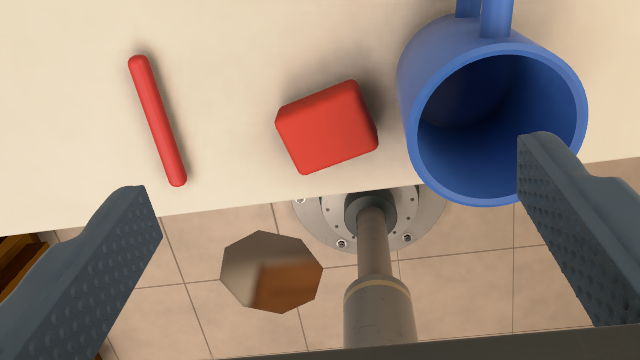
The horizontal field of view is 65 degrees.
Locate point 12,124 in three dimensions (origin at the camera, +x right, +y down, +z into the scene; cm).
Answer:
(-17.0, -3.1, 27.8)

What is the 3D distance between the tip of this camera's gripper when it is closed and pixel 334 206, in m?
0.996

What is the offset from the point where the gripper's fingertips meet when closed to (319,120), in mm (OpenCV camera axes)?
(-2, -32, 93)

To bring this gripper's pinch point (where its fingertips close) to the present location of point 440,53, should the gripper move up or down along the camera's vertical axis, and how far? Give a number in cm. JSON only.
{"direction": "up", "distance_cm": 5.1}

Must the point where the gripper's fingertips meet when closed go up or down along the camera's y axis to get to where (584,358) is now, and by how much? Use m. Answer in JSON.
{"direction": "down", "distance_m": 0.018}

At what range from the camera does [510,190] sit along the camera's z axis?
0.203 metres

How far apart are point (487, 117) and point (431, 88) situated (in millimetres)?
90

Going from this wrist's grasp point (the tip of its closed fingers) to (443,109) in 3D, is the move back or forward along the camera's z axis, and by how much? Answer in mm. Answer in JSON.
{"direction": "forward", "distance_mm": 104}

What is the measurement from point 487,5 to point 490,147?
0.256 feet

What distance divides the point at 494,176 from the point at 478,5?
0.074 meters

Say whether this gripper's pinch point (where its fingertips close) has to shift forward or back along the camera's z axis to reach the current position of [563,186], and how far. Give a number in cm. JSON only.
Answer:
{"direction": "back", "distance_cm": 3.9}

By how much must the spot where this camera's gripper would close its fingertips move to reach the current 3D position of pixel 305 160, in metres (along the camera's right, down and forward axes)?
(-0.010, -0.013, 0.103)

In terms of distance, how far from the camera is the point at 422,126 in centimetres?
24.7

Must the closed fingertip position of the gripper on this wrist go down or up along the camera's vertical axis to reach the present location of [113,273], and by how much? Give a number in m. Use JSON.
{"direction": "down", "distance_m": 0.022}

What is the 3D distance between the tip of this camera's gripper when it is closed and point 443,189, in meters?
0.066

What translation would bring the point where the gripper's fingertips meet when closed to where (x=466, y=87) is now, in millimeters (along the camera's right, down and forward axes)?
(71, -49, 98)

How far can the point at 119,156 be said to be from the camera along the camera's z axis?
0.285 meters

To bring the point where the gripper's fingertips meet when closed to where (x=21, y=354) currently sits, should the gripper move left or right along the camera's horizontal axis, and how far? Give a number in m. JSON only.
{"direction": "left", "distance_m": 0.060}

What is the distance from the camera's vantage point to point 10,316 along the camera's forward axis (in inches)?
4.10

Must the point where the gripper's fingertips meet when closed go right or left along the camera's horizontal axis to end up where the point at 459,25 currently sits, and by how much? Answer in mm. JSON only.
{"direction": "right", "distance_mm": 56}
